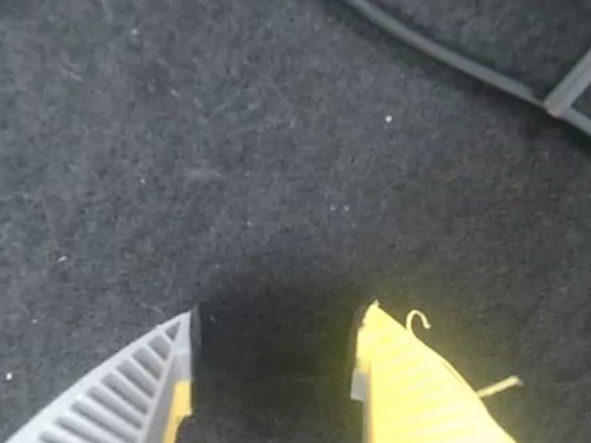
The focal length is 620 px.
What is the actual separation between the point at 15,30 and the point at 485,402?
11.6cm

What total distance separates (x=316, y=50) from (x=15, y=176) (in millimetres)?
57

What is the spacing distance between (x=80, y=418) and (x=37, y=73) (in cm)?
5.8

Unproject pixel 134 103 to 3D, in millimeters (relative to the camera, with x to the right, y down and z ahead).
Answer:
(-28, -20, 108)

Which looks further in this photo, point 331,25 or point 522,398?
point 522,398

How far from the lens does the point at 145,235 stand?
115 mm

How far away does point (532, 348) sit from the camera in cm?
13.2

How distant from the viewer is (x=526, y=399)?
0.444ft

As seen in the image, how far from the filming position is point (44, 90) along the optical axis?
0.106 m

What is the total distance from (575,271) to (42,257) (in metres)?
0.103

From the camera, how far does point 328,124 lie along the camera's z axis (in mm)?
113

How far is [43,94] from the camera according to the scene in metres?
0.106

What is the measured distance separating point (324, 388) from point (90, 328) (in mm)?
49

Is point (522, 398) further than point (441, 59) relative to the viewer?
Yes

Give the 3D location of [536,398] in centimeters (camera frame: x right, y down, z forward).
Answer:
(5.1, 3.8, 13.5)

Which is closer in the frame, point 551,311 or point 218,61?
point 218,61

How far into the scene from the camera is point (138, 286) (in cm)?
11.8

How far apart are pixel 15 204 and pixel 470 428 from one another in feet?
0.277

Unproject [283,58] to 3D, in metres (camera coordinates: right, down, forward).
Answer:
(-0.002, -0.028, 0.109)

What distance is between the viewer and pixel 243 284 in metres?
0.120

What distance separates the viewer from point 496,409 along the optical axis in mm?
135
